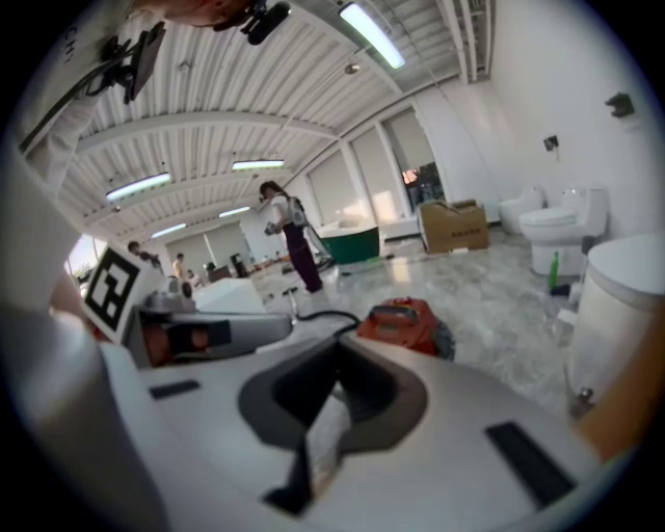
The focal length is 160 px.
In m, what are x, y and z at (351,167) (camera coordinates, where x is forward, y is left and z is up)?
(3.424, -0.332, 2.221)

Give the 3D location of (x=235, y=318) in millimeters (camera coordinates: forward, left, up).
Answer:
(93, 71, -41)

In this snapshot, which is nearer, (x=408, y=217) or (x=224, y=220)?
(x=408, y=217)

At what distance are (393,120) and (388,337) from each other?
389.8 cm

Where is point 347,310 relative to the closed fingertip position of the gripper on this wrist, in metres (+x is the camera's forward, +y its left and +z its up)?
(1.215, -0.092, -0.386)

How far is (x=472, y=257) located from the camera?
54.64 inches

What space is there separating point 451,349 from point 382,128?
384.9 centimetres

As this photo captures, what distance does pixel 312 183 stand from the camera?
457.9cm

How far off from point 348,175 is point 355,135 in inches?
38.26

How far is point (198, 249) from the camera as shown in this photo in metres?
4.86

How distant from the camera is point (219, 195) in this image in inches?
157.31

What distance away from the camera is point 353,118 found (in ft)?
8.77

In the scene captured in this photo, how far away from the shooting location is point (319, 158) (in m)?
3.85

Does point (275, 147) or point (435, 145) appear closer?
point (435, 145)

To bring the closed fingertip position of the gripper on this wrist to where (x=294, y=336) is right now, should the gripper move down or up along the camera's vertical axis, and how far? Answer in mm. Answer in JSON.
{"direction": "down", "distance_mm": 574}

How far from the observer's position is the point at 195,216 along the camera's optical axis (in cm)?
422.8

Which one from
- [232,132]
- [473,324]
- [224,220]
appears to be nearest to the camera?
[473,324]

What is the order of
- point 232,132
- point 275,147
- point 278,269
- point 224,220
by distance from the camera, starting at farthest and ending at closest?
1. point 224,220
2. point 278,269
3. point 275,147
4. point 232,132

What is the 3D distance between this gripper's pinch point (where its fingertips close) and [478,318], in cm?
104.9

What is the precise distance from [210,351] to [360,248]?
2.49m

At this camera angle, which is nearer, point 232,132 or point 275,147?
point 232,132

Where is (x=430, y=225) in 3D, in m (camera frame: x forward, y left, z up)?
(1.779, -1.172, 0.430)

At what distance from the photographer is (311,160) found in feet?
12.73

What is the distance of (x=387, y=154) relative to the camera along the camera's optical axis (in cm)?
281.1

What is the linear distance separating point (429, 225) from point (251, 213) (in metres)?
6.00

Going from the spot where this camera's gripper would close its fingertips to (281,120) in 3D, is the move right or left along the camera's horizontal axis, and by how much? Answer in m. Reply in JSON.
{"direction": "left", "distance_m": 0.982}

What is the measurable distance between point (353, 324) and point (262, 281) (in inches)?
138.43
